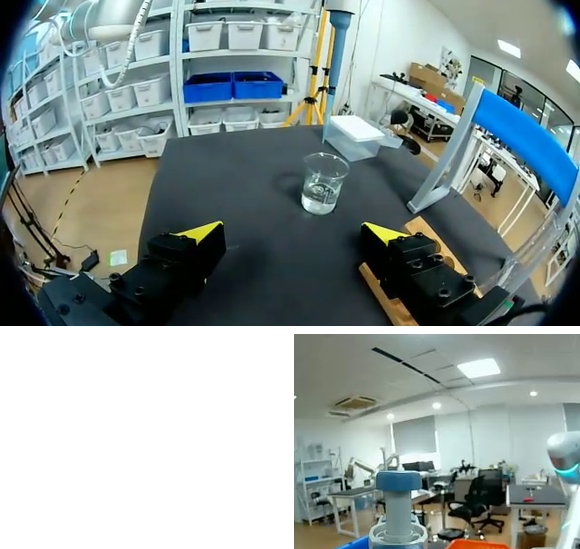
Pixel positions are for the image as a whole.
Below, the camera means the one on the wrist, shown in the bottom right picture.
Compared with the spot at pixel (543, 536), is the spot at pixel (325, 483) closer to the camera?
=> no
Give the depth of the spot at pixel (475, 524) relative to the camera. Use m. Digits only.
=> 3.31
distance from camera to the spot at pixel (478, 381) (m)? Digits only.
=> 3.93
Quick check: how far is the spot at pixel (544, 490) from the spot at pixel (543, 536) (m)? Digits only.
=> 0.57
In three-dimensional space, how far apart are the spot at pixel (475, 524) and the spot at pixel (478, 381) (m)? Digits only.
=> 2.66
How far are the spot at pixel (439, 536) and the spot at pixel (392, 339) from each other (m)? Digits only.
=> 2.33
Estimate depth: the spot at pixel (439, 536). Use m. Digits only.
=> 2.09
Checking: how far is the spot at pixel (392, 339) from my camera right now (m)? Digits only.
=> 2.24
